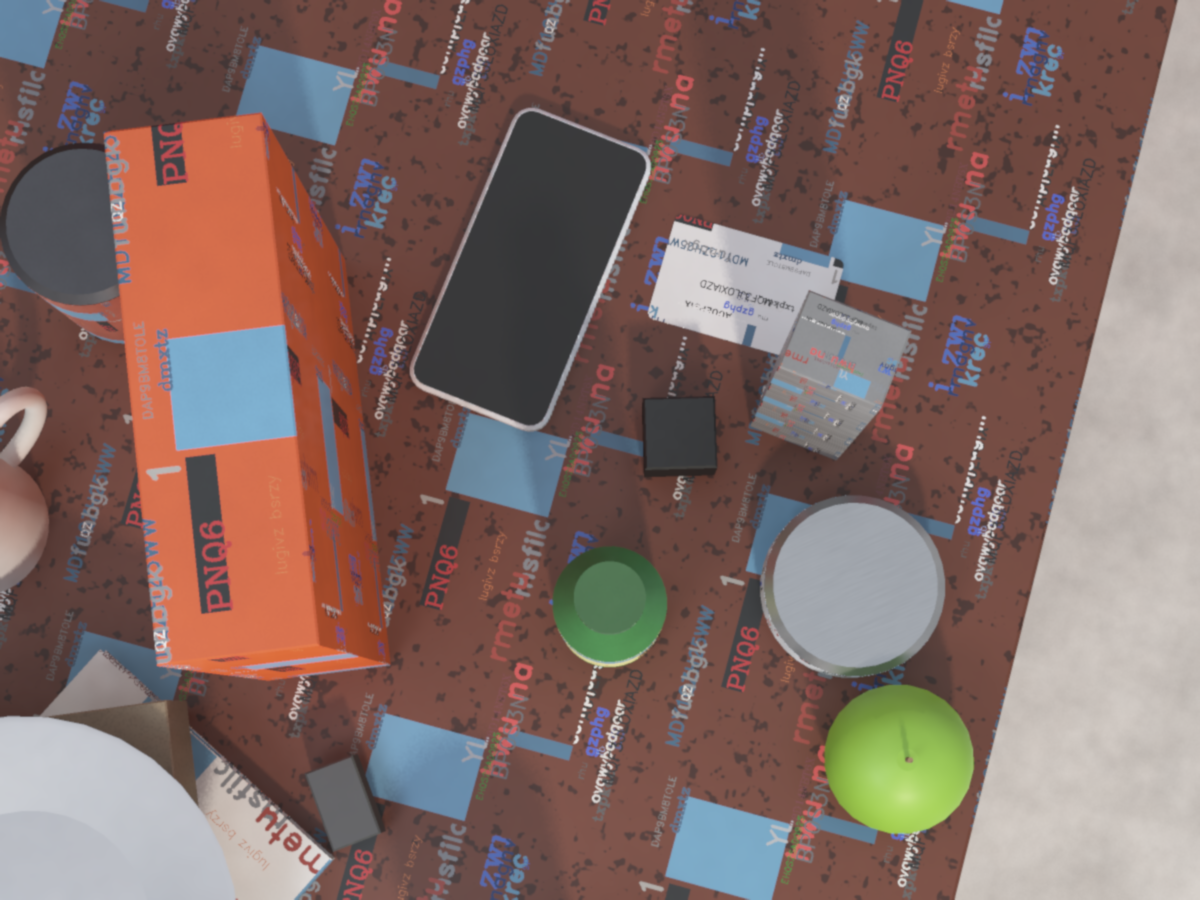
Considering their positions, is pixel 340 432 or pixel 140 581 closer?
pixel 340 432

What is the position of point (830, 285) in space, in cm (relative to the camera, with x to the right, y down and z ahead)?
(11.3, -8.1, 110.7)

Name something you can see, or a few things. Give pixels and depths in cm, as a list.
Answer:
- box (243, 406): 82.9 cm
- cube (679, 436): 106.4 cm

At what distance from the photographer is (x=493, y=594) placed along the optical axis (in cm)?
109.0

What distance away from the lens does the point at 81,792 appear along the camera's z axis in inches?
39.63

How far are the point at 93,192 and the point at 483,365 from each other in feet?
0.675

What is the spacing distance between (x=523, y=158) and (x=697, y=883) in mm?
361

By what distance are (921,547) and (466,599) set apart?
0.719 ft

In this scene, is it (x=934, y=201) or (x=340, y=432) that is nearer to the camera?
(x=340, y=432)

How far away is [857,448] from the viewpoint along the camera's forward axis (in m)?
1.098

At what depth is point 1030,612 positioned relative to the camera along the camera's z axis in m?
1.827

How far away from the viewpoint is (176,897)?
100.0 centimetres

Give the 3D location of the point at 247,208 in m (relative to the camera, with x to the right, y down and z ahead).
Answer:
(-0.131, -0.090, 0.838)

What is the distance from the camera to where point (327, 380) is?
959 millimetres

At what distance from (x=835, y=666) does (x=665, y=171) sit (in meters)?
0.259

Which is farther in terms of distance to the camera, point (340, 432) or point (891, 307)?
point (891, 307)

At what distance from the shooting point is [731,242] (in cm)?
110.9

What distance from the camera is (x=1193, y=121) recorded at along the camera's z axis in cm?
187.6
